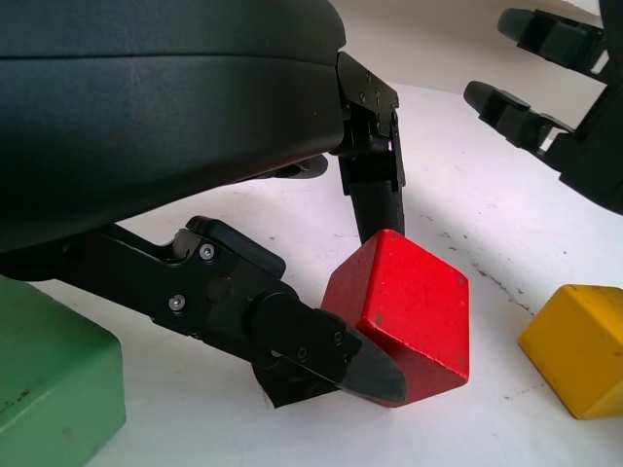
Operator: What depth would a depth sensor at the camera report for the point at (x=603, y=436) (cm)?
Robot: approximately 18.1 cm
Operator: How far does the camera sit from the point at (x=359, y=432) (cm)?
Robot: approximately 15.1 cm
Operator: What distance is the point at (x=141, y=354) from the camera at (cm)?
Robot: approximately 15.5 cm
Operator: From the camera, how far is the point at (x=490, y=279) (cm)?
Robot: approximately 26.5 cm
Operator: Please tell me the depth of the point at (x=507, y=235) as seen from the camera. Measure in cm.
Robot: approximately 32.6 cm
Operator: between the point at (x=568, y=231) and the point at (x=91, y=389) which is further from camera
Robot: the point at (x=568, y=231)
